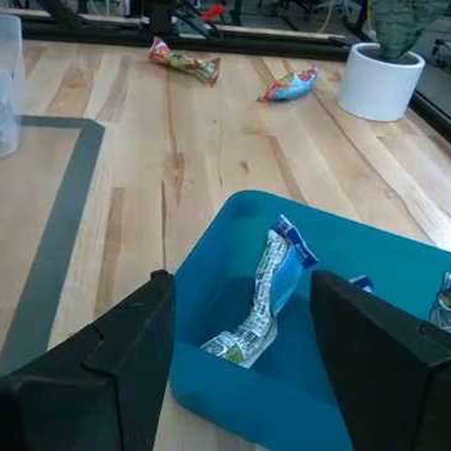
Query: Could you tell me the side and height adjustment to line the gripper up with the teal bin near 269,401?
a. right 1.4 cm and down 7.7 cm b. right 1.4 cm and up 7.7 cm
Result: a
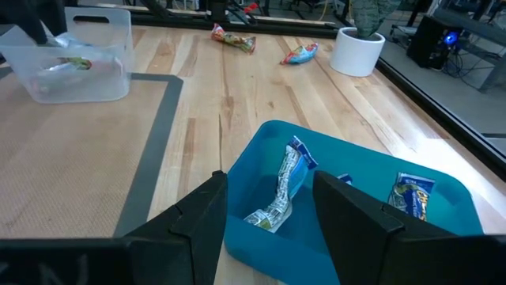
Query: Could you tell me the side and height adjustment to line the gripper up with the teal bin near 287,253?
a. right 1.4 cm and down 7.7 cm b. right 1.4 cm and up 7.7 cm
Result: a
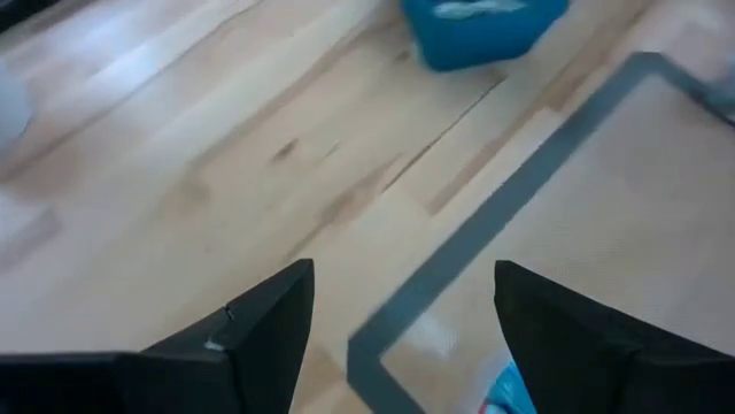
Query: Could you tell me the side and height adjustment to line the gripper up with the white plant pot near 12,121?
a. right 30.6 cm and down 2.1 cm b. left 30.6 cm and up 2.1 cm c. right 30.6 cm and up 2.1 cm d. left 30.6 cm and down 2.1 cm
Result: b
